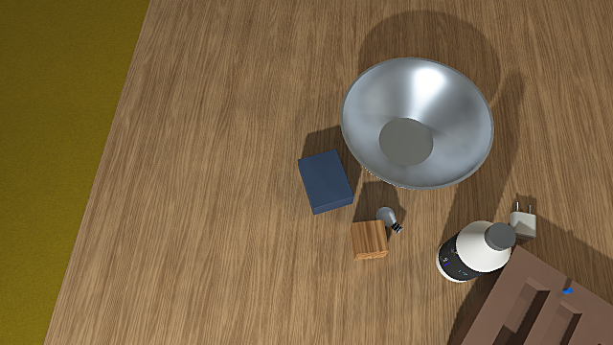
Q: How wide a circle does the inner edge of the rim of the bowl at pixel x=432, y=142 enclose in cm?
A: About 22.1 centimeters.
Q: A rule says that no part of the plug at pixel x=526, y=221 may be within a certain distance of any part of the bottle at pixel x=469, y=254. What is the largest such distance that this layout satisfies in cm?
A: About 6.1 centimeters.
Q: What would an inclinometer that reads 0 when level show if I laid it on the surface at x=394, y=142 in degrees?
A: About 0°.
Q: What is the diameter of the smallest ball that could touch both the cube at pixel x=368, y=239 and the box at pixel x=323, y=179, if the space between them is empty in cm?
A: About 4.0 centimeters.
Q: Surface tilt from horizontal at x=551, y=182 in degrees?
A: About 0°.
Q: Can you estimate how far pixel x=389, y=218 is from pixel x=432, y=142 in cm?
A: About 16.4 centimeters.
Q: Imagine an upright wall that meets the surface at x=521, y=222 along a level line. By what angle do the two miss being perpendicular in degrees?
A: About 2°.
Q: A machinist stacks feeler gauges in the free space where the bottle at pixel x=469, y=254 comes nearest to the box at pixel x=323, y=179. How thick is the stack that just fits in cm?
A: About 14.5 centimeters.
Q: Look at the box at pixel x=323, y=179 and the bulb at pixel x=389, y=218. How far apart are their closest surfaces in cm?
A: About 4.0 centimeters.
